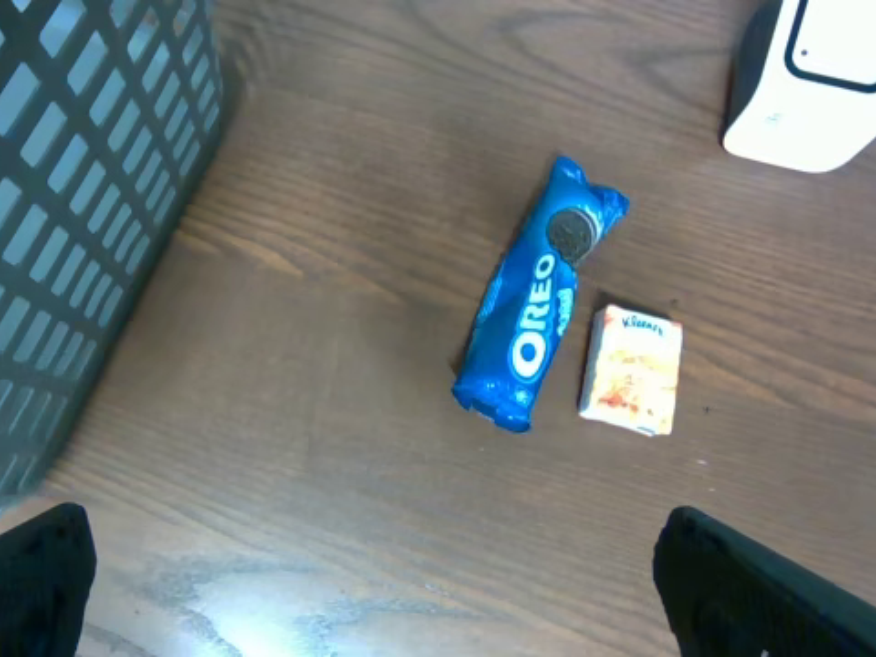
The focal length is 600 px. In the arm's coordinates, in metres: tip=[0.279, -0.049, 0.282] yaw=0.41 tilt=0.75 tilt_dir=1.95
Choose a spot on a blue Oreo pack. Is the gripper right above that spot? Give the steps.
Blue Oreo pack: pixel (526, 309)
Spot straight below the gripper: (352, 515)
Error right in the image ≈ 0.111 m
Error up in the image ≈ 0.130 m
Image right, in the arm's axes = (cos(yaw), sin(yaw)) = (cos(0.41), sin(0.41)) = (0.917, 0.399)
Image up, in the arm's axes = (-sin(yaw), cos(yaw)) = (-0.399, 0.917)
Move = error right × image right + error up × image up = 0.111 × (0.917, 0.399) + 0.130 × (-0.399, 0.917) = (0.050, 0.163) m
Goal = tip + move = (0.279, -0.049) + (0.050, 0.163) = (0.329, 0.114) m
Length of the move = √(0.050² + 0.163²) = 0.170 m
Lined up (within 0.02 m)? 0.170 ≥ 0.02, so no
